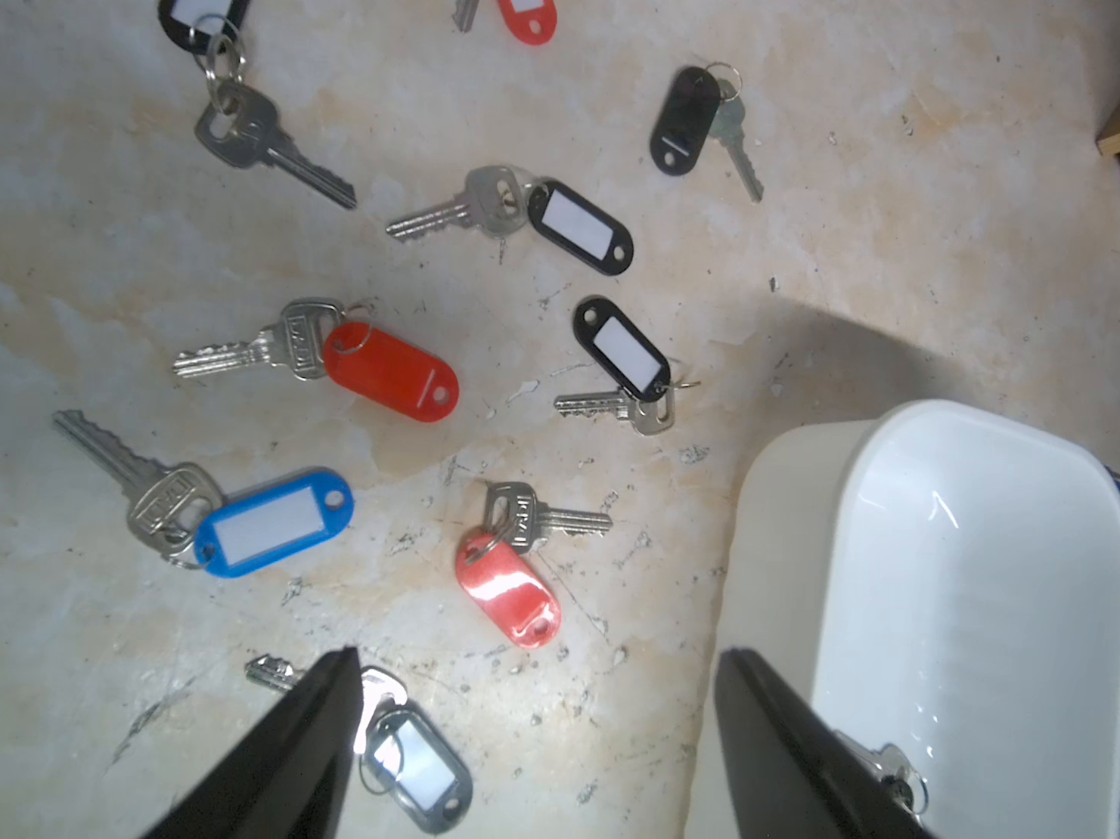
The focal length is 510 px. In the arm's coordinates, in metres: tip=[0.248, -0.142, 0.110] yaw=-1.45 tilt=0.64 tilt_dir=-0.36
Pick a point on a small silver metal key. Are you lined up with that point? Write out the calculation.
Small silver metal key: pixel (252, 141)
Spot straight below the gripper: (472, 557)
Error right in the image ≈ -0.076 m
Error up in the image ≈ 0.133 m
Image right, in the arm's axes = (cos(yaw), sin(yaw)) = (cos(-1.45), sin(-1.45)) = (0.121, -0.993)
Image up, in the arm's axes = (-sin(yaw), cos(yaw)) = (0.993, 0.121)
Move = error right * image right + error up * image up = -0.076 * (0.121, -0.993) + 0.133 * (0.993, 0.121) = (0.123, 0.092) m
Goal = tip + move = (0.248, -0.142) + (0.123, 0.092) = (0.371, -0.050) m
Distance to move = sqrt(0.123^2 + 0.092^2) = 0.154 m
Lined up (within 0.02 m)? 0.154 >= 0.02, so no
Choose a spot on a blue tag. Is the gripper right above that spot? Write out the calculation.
Blue tag: pixel (277, 522)
Spot straight below the gripper: (472, 557)
Error right in the image ≈ -0.063 m
Error up in the image ≈ 0.014 m
Image right, in the arm's axes = (cos(yaw), sin(yaw)) = (cos(-1.45), sin(-1.45)) = (0.121, -0.993)
Image up, in the arm's axes = (-sin(yaw), cos(yaw)) = (0.993, 0.121)
Move = error right * image right + error up * image up = -0.063 * (0.121, -0.993) + 0.014 * (0.993, 0.121) = (0.006, 0.064) m
Goal = tip + move = (0.248, -0.142) + (0.006, 0.064) = (0.254, -0.078) m
Distance to move = sqrt(0.006^2 + 0.064^2) = 0.064 m
Lined up (within 0.02 m)? 0.064 >= 0.02, so no
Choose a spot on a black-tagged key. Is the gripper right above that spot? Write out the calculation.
Black-tagged key: pixel (565, 217)
Spot straight below the gripper: (472, 557)
Error right in the image ≈ 0.035 m
Error up in the image ≈ 0.122 m
Image right, in the arm's axes = (cos(yaw), sin(yaw)) = (cos(-1.45), sin(-1.45)) = (0.121, -0.993)
Image up, in the arm's axes = (-sin(yaw), cos(yaw)) = (0.993, 0.121)
Move = error right * image right + error up * image up = 0.035 * (0.121, -0.993) + 0.122 * (0.993, 0.121) = (0.125, -0.020) m
Goal = tip + move = (0.248, -0.142) + (0.125, -0.020) = (0.373, -0.162) m
Distance to move = sqrt(0.125^2 + (-0.020)^2) = 0.127 m
Lined up (within 0.02 m)? 0.127 >= 0.02, so no
